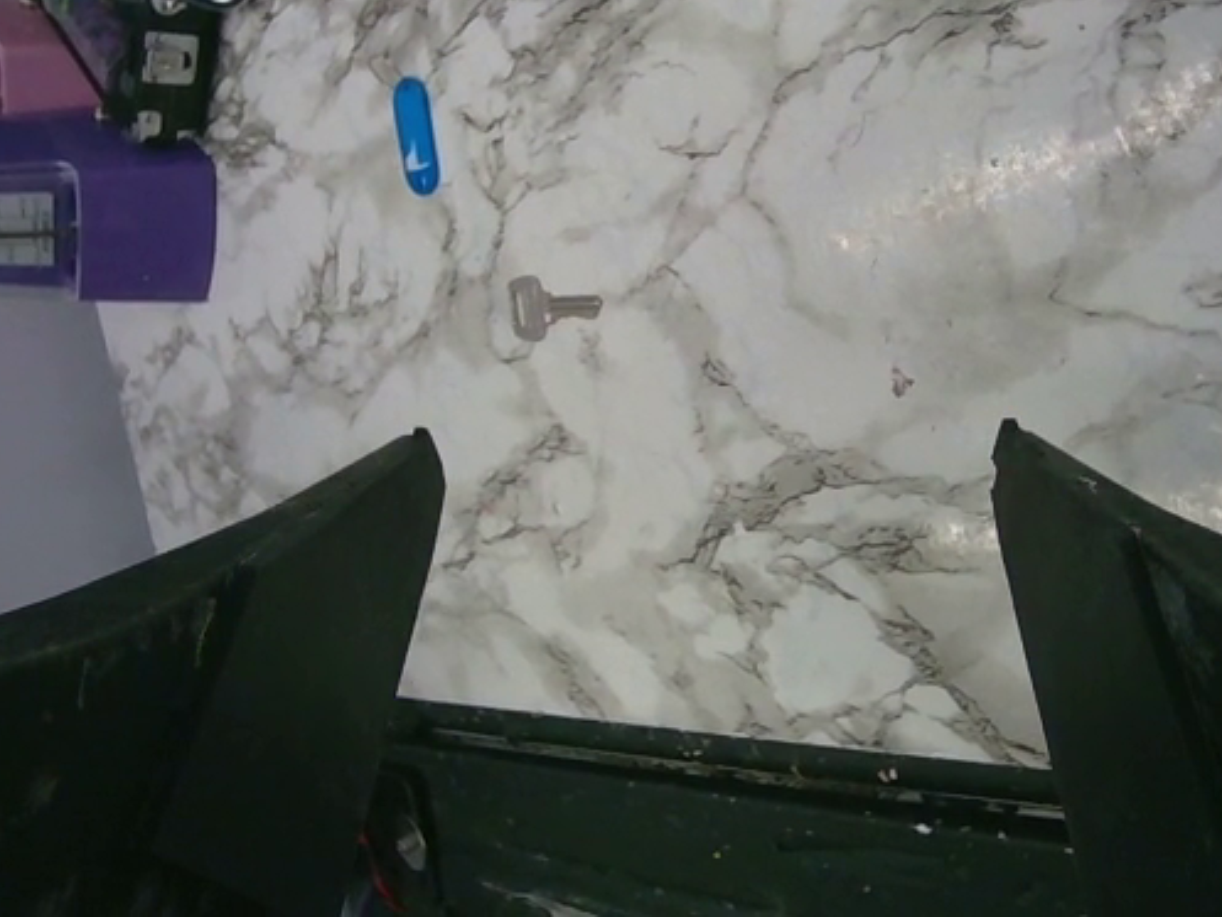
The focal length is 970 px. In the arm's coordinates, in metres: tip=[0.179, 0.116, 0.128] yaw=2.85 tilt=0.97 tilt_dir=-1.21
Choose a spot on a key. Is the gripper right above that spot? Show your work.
Key: at (547, 310)
Where the gripper would land: (1050, 352)
Error right in the picture ≈ -0.199 m
Error up in the picture ≈ -0.005 m, ignoring height (the point only appears above the landing spot because of the viewpoint)
Picture right, in the arm's axes = (cos(yaw), sin(yaw)) = (cos(2.85), sin(2.85)) = (-0.958, 0.287)
Picture up, in the arm's axes = (-sin(yaw), cos(yaw)) = (-0.287, -0.958)
Move = error right · picture right + error up · picture up = -0.199 · (-0.958, 0.287) + (-0.005) · (-0.287, -0.958) = (0.192, -0.052) m
Target = tip + move = (0.179, 0.116) + (0.192, -0.052) = (0.371, 0.064) m
Distance to move = √(0.192² + (-0.052)²) = 0.199 m
Lined up (within 0.02 m)? 0.199 ≥ 0.02, so no
